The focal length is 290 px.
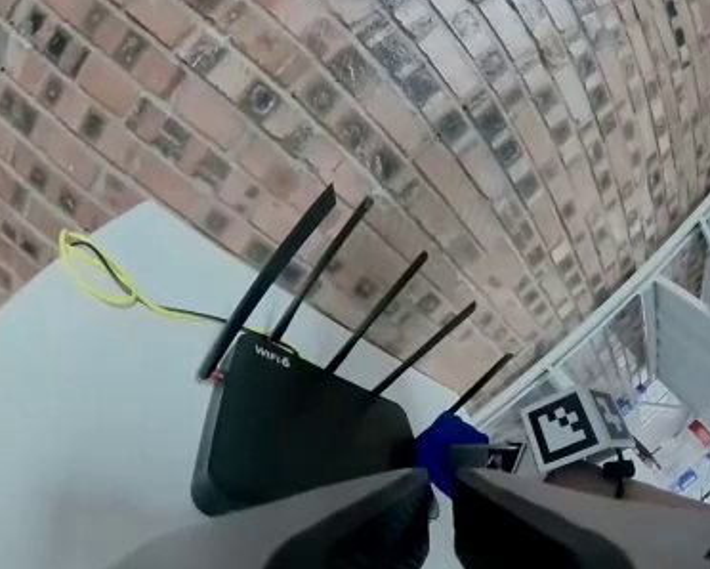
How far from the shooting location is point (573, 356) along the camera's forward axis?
0.785 metres

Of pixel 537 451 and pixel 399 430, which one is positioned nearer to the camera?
pixel 537 451

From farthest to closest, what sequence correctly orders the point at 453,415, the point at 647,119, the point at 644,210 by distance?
the point at 644,210
the point at 647,119
the point at 453,415

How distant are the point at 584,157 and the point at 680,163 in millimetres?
431

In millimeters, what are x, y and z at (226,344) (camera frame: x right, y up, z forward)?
(-114, -50, 252)

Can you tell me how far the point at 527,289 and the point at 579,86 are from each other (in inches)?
18.42

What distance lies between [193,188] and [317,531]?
0.508 meters

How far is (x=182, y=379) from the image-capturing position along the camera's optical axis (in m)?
0.266

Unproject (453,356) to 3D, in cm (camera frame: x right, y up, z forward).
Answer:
(24.4, -18.2, 68.4)

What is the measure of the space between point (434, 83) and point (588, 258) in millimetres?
577

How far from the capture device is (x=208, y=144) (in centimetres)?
42.3

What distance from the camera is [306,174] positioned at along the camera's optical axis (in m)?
0.461

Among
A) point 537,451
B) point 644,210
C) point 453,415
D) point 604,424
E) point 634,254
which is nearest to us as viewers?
point 604,424

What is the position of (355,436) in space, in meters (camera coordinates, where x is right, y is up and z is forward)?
(-0.006, -0.165, 0.294)

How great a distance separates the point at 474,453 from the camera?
260mm

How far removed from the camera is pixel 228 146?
0.428 m

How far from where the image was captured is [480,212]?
51.5 cm

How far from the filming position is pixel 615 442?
0.148m

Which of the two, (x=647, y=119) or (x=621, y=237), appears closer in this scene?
(x=647, y=119)

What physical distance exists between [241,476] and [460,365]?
641mm

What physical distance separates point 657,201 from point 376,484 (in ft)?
3.259

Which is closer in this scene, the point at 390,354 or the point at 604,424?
the point at 604,424

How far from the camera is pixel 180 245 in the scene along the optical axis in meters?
0.420
